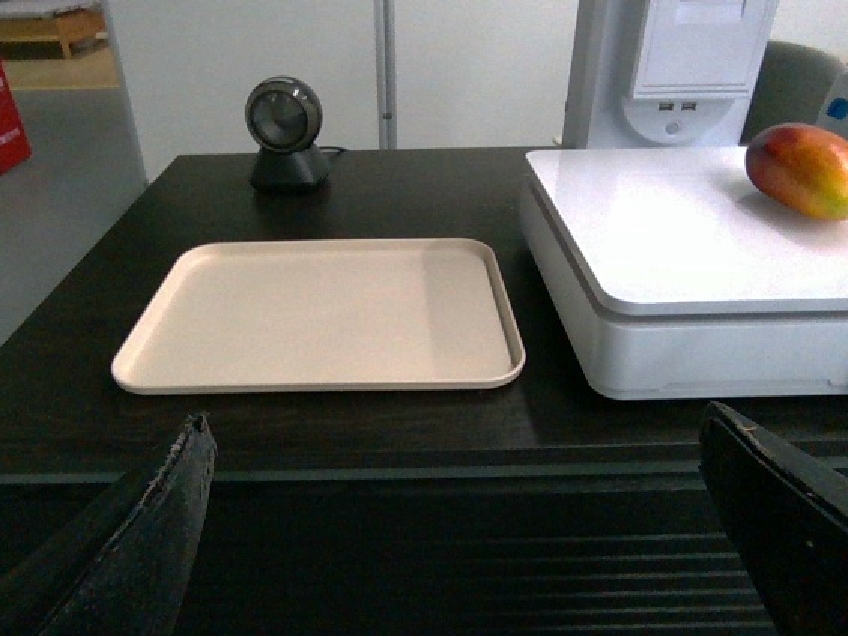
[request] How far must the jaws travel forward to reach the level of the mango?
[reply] Still 33.3 centimetres.
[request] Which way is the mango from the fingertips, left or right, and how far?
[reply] 28.2 centimetres to the right, more or less.
